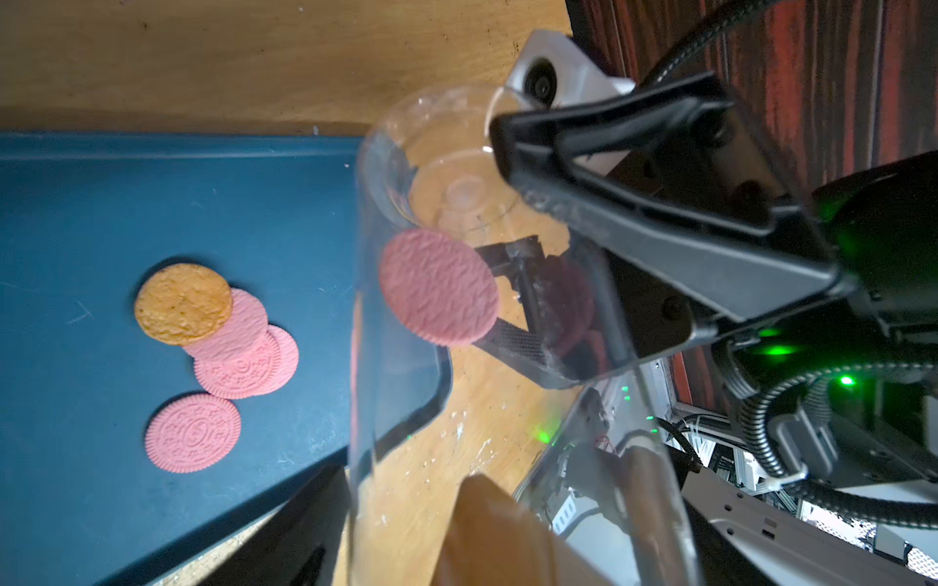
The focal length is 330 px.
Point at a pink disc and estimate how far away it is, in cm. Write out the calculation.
Location: (193, 432)
Edge pixels: (176, 400), (209, 466)
Apparent size = √((209 − 176)² + (466 − 400)²) = 74 px
Physical size ≈ 4.3 cm
Distance = focal length × physical size / apparent size = 330 × 4.3 / 74 = 19.2 cm
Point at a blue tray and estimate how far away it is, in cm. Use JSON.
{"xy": [115, 204], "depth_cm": 17.1}
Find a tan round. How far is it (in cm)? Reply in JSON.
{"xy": [183, 298], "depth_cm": 18.6}
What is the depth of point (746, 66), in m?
0.355
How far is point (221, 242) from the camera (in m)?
0.200
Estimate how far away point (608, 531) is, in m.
0.082
